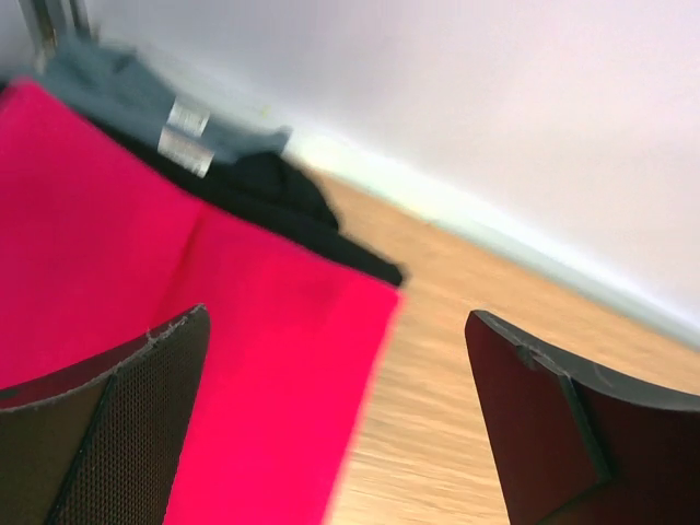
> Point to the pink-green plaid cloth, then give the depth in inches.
I don't see the pink-green plaid cloth anywhere in the frame.
> What's the depth of the red t-shirt near [165, 295] in this frame? (in inches)
About 9.1 inches.
> What's the range from the camera to the surface at [310, 59]? (in inches)
I'd estimate 11.8 inches.
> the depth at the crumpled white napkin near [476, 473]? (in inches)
I'd need a view that shows the crumpled white napkin, and this one doesn't.
